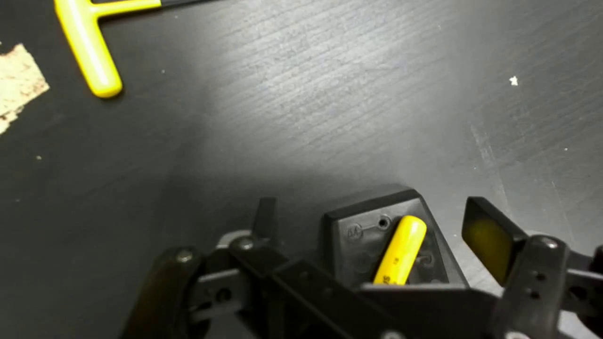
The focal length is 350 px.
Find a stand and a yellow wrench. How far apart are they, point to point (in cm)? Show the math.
Stand: pixel (350, 249), depth: about 18.4 cm
Yellow wrench: pixel (401, 249), depth: about 17.5 cm
Offset across the image: about 2.5 cm
Depth offset = 18.4 - 17.5 = 0.9 cm
Total distance = sqrt(offset across the image^2 + depth offset^2) = sqrt(2.5^2 + 0.9^2) = 2.7 cm
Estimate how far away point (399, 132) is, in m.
0.201
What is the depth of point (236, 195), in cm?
18.9
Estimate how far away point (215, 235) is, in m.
0.189
